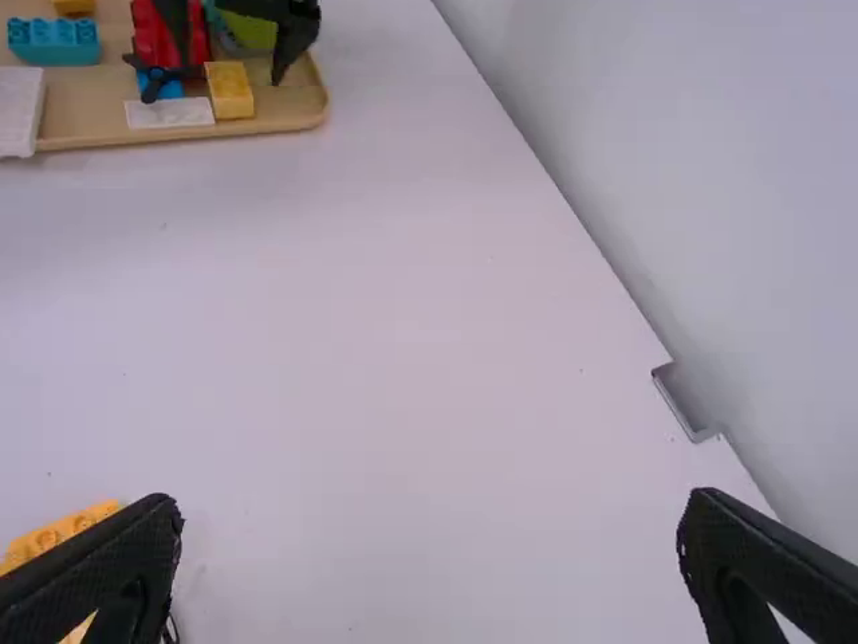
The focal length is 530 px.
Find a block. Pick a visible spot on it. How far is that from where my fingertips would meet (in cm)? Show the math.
Where the fingertips would meet: pixel (434, 521), depth ≈ 9.5 cm
Block: pixel (231, 90), depth ≈ 43.5 cm
Ahead = object depth − fingertip depth = 43.5 − 9.5 = 34.0 cm
Right of the fingertips ≈ -16.7 cm
Down from the fingertips ≈ -23.3 cm
Straight-line distance = √(ahead² + right² + down²) = √(34.0² + (-16.7)² + (-23.3)²) = 44.5 cm
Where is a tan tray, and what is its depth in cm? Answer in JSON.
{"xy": [85, 97], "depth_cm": 42.4}
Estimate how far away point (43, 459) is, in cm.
29.4
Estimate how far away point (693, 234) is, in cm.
41.7
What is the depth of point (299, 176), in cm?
44.0
